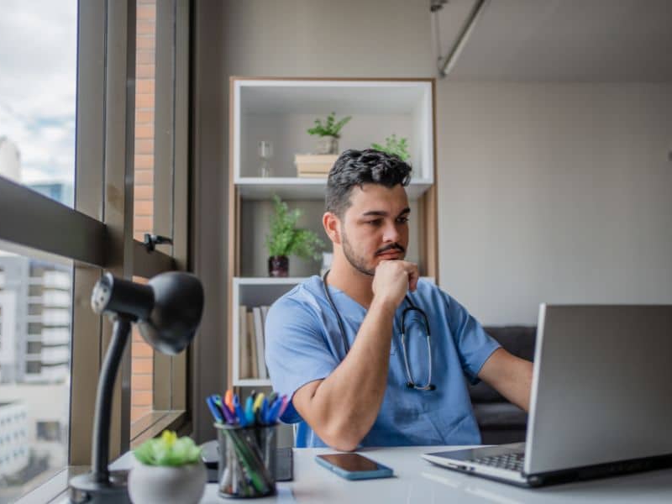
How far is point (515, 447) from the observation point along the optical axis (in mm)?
1308

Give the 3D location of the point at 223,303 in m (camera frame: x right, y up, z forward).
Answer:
(-0.57, -0.26, 3.59)

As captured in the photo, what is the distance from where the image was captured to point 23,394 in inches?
59.0

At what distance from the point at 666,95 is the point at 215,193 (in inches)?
106

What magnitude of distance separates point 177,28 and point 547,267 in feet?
7.76

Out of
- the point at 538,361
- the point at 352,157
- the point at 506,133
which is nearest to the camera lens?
the point at 538,361

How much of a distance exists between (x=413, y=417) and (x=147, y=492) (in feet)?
2.57

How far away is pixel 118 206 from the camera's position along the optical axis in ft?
6.40

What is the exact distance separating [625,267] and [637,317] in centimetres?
323

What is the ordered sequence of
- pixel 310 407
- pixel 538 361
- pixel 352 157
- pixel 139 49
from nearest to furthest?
1. pixel 538 361
2. pixel 310 407
3. pixel 352 157
4. pixel 139 49

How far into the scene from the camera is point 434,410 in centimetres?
159

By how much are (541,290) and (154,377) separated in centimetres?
220

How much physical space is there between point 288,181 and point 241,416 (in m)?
2.17

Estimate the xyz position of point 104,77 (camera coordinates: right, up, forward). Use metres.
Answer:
(-0.64, 0.49, 1.97)

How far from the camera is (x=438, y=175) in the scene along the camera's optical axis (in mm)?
4037

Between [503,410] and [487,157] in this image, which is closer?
[503,410]

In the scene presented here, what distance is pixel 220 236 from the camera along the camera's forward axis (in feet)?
11.9

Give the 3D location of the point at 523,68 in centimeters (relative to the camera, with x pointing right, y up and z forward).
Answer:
(103, 100, 386)

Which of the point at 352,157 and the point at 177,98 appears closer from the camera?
the point at 352,157

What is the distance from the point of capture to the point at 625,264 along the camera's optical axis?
13.3 ft

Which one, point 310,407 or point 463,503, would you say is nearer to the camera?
point 463,503

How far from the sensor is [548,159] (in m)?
4.06

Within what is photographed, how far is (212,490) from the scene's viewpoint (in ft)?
3.57
